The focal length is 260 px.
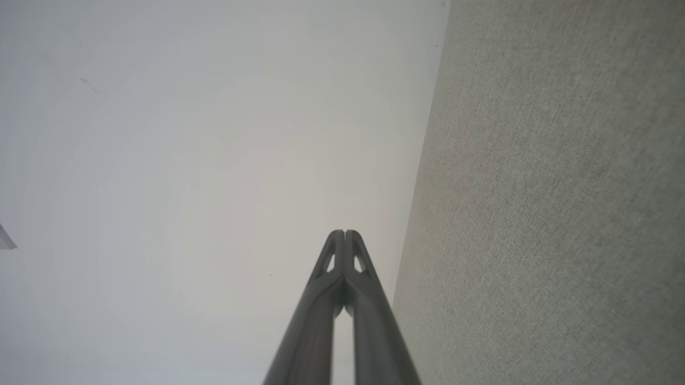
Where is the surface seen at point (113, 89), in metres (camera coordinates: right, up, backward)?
(-0.411, 0.186, -0.461)

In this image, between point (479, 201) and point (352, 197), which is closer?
point (479, 201)

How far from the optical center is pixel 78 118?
18.54 inches

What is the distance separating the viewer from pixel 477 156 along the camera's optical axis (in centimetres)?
23.0

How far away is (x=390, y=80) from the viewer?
50.1 cm

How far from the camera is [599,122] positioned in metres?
0.124

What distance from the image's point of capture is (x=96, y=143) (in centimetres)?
49.0

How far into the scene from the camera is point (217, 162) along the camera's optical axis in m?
0.527

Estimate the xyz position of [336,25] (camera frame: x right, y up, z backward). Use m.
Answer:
(-0.010, 0.294, -0.460)

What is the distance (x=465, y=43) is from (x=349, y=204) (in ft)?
1.270

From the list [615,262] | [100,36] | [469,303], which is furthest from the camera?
[100,36]

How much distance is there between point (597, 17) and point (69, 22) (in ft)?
2.222

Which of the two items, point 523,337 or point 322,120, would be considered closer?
point 523,337

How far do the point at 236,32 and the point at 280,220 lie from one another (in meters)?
0.372

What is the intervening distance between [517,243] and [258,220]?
50.8 cm

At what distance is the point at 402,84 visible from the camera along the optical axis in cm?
50.5

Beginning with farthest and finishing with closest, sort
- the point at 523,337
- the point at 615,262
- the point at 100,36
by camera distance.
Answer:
the point at 100,36, the point at 523,337, the point at 615,262

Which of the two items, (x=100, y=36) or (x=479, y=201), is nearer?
(x=479, y=201)

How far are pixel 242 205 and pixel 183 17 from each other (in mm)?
354

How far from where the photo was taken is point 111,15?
0.416 meters

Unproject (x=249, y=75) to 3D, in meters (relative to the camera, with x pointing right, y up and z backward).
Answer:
(-0.167, 0.213, -0.476)

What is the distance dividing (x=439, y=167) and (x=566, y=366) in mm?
221

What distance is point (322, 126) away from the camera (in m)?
0.520
